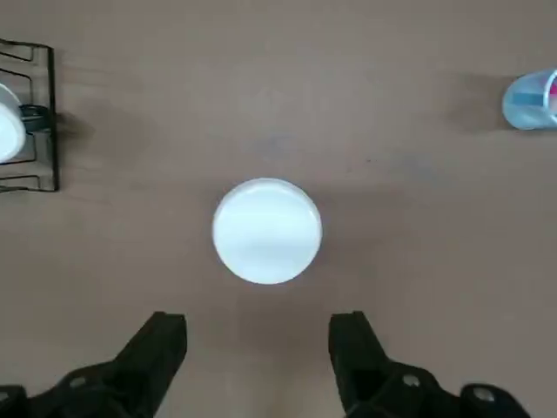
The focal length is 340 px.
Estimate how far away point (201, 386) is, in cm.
63.5
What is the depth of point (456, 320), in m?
0.598
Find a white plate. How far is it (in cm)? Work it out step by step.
Location: (267, 231)
Edge pixels: (212, 231), (321, 231)
Size in pixels = 321 - 212 = 109 px
Physical size ≈ 17.5 cm
Distance = focal length × physical size / size in pixels = 340 × 17.5 / 109 = 54.6 cm
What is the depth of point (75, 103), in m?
0.533
